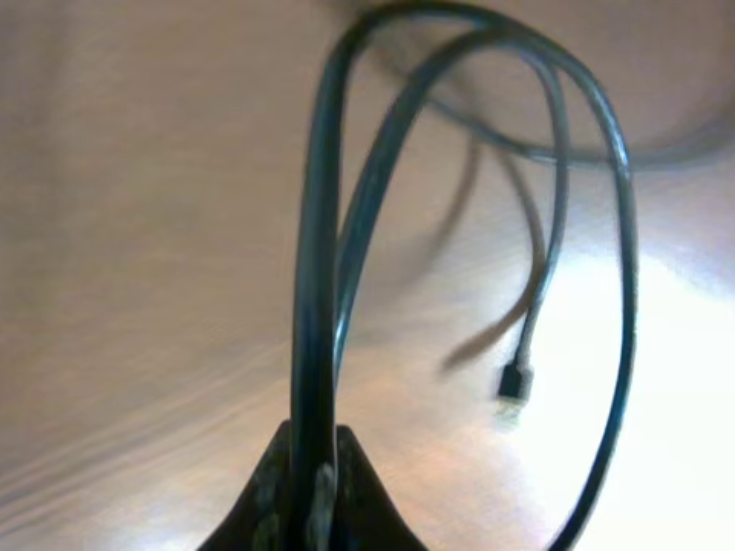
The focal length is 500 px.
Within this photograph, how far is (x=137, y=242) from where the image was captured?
25.8 cm

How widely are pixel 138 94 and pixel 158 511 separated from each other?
244 millimetres

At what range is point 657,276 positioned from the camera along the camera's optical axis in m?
0.275

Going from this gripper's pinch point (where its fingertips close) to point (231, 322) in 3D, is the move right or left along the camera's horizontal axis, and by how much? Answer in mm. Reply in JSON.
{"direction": "left", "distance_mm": 66}

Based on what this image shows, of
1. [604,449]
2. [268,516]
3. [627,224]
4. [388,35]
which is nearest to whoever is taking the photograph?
[268,516]

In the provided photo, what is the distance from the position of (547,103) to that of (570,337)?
123 mm

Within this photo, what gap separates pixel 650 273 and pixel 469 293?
94 millimetres

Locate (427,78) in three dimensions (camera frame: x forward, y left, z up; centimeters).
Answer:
(24.7, -2.9, 9.7)

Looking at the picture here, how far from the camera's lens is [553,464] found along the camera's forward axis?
29.6 centimetres

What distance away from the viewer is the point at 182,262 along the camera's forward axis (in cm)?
26.1

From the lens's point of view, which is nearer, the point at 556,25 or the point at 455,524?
the point at 556,25

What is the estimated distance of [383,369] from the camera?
27.9 centimetres

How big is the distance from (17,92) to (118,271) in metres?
0.105

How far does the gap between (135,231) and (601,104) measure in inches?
9.72

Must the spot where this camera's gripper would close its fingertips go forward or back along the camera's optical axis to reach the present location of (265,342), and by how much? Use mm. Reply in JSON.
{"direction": "forward", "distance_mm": 178}

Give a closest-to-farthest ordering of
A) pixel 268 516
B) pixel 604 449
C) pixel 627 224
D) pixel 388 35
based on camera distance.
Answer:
pixel 268 516
pixel 388 35
pixel 627 224
pixel 604 449

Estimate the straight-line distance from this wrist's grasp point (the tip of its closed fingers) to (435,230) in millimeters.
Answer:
184

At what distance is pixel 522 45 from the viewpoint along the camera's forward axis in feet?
0.810

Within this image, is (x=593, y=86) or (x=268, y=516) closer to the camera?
(x=268, y=516)

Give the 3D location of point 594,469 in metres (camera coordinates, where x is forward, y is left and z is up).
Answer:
(0.298, -0.129, -0.111)

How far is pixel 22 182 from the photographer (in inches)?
9.76

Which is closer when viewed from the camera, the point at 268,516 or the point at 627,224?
the point at 268,516

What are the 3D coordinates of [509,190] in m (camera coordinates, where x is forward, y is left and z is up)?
(0.261, -0.071, 0.043)

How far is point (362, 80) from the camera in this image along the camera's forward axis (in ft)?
0.809

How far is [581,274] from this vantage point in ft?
0.895

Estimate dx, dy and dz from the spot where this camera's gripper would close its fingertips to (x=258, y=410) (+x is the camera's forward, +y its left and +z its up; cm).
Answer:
(18.7, 5.4, -4.4)

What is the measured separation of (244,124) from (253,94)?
16 millimetres
